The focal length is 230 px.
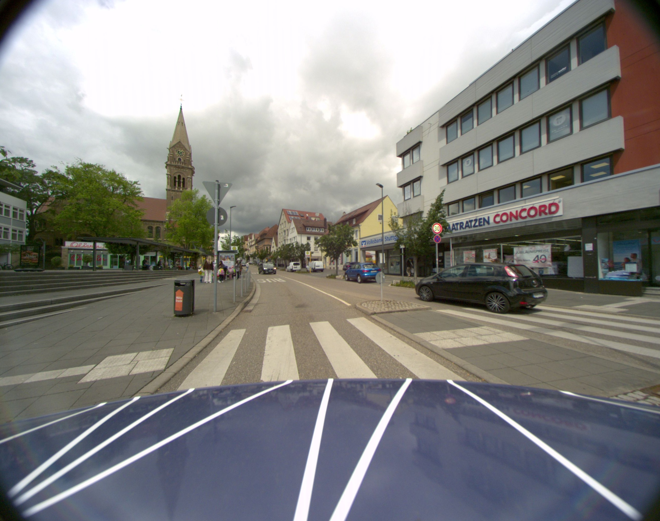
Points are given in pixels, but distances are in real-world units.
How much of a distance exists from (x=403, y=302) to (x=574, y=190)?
31.9 feet

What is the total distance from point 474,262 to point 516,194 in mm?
5559

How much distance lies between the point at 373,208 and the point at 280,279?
2385cm

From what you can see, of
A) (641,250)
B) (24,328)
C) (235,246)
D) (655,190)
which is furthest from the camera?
(235,246)

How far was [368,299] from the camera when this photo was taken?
33.5ft

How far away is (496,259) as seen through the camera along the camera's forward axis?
46.8 ft

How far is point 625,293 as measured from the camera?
30.9 ft

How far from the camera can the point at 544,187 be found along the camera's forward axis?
14286 millimetres

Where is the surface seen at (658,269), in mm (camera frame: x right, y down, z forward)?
(14751, 278, 10460)

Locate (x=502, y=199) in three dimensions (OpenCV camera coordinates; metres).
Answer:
(12.45, -4.67, 16.90)

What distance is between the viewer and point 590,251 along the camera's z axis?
10.3 meters

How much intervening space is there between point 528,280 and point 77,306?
520 inches

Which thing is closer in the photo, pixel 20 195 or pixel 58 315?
pixel 58 315

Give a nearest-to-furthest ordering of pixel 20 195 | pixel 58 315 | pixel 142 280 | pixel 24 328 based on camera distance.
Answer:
pixel 24 328, pixel 58 315, pixel 142 280, pixel 20 195

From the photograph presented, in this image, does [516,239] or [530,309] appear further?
[516,239]

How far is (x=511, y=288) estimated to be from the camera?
614cm

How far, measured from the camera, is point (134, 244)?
2090cm

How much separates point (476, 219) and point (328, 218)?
199 feet

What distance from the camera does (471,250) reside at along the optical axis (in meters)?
17.8

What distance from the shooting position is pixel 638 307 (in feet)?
25.1

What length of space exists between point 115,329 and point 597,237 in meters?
17.7

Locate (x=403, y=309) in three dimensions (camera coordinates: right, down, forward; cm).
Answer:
(230, 148, 737)
